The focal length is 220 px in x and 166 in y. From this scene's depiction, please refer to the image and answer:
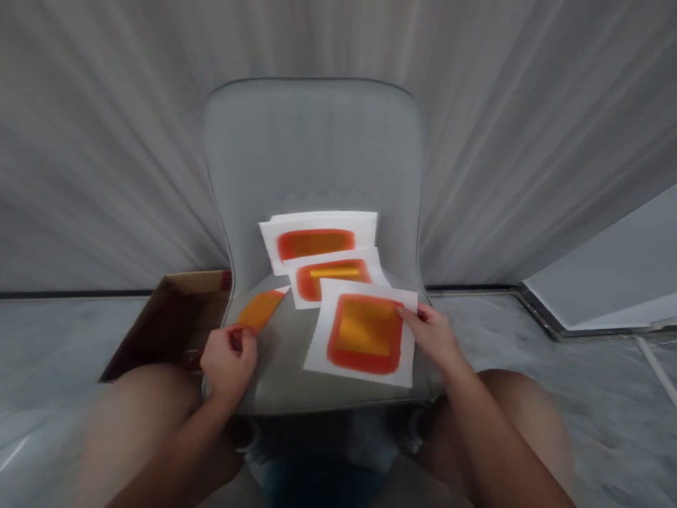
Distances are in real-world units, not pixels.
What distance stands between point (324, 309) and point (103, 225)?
745 mm

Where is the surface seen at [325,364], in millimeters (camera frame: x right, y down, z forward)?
(-24, 260, 391)

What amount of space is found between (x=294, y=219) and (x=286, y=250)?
10.2 centimetres

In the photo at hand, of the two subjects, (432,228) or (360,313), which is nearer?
(360,313)

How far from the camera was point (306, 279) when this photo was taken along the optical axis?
0.542 m

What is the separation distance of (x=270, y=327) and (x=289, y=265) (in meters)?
0.188

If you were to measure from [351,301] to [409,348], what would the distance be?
0.149 m

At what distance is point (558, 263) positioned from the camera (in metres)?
0.873

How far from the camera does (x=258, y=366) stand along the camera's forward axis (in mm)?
383

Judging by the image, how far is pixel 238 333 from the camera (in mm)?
401

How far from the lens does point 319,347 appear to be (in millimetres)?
416

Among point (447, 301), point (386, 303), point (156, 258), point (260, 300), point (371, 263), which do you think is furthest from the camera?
point (447, 301)

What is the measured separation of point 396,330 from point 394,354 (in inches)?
2.18

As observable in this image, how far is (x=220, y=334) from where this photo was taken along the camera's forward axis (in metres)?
0.372

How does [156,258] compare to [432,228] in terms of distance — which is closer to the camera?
[432,228]

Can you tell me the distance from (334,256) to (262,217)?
19.9 centimetres

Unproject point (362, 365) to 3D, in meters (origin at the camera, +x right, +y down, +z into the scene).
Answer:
(0.043, 0.262, 0.390)

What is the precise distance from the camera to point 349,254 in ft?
1.742

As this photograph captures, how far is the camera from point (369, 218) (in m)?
0.479

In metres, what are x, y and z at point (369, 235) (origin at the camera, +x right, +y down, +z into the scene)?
(0.070, -0.057, 0.500)

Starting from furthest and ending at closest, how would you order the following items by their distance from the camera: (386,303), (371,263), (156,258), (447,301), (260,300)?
(447,301) > (156,258) > (371,263) > (260,300) > (386,303)

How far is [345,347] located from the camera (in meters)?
0.409
